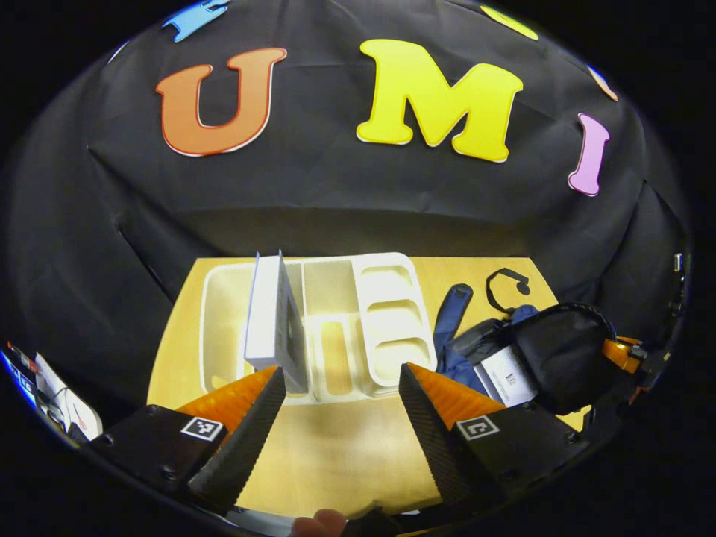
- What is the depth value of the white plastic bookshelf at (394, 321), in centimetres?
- 29.6 centimetres
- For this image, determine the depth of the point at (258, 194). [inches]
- 17.5 inches
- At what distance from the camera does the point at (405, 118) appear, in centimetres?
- 33.9 centimetres
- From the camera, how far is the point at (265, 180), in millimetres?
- 423 millimetres
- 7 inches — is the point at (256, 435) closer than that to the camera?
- yep
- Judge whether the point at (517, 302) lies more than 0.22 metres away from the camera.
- yep
